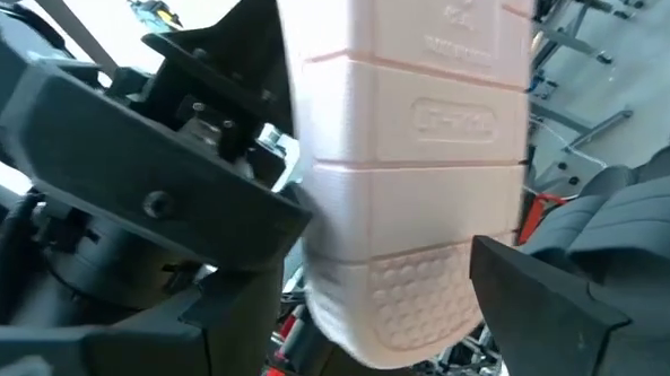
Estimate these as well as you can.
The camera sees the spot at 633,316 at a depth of 6.0 cm.
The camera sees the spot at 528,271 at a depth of 7.9 cm.
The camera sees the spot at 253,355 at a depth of 8.1 cm.
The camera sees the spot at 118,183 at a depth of 6.8 cm.
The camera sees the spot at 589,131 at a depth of 273.3 cm.
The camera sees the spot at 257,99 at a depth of 12.7 cm.
